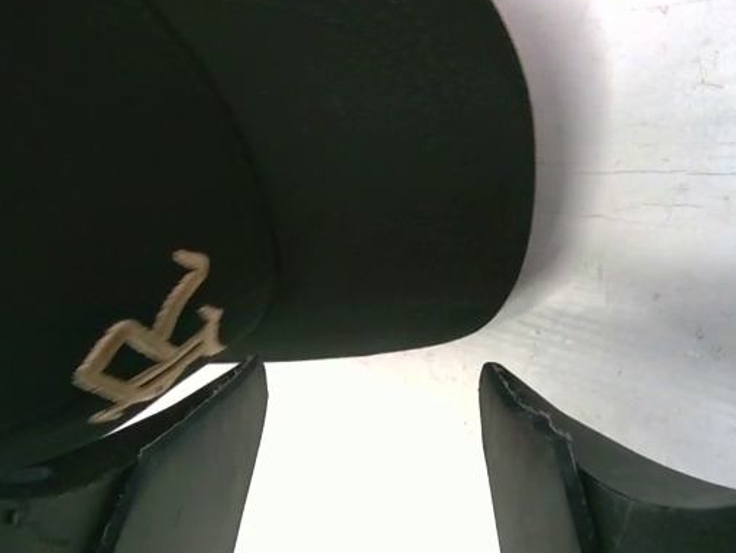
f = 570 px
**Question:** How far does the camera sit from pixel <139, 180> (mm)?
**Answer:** About 129 mm from the camera.

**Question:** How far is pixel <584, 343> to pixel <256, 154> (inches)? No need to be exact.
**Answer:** About 5 in.

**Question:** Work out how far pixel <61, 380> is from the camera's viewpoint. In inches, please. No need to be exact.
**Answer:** It's 5 in away.

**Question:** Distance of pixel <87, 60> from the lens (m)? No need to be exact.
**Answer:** The camera is 0.12 m from pixel <87, 60>.

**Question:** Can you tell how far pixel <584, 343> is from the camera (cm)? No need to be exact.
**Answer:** Maybe 19 cm.

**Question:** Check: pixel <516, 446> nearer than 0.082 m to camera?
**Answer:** No

